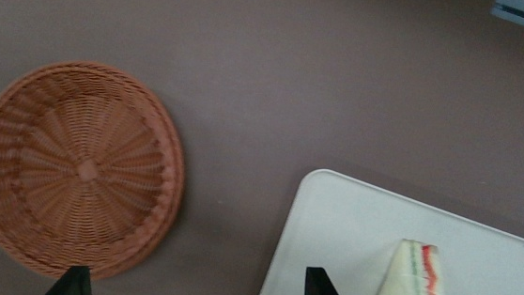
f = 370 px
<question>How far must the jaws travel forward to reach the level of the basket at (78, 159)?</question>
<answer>approx. 37 cm</answer>
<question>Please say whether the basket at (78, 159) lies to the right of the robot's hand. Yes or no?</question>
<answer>no</answer>
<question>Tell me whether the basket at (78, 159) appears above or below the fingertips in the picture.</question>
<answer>above</answer>
